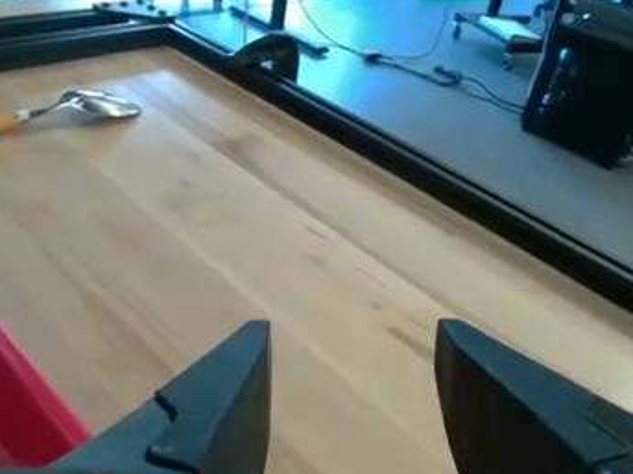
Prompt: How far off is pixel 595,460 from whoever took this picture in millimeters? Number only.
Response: 60

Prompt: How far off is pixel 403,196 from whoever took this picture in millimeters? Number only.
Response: 447

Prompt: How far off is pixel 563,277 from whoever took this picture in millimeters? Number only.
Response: 395

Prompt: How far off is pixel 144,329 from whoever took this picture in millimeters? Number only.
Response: 301

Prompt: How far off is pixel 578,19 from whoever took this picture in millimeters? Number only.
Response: 2776

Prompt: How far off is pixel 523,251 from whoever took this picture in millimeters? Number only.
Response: 411

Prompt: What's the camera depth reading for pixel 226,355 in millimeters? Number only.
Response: 88

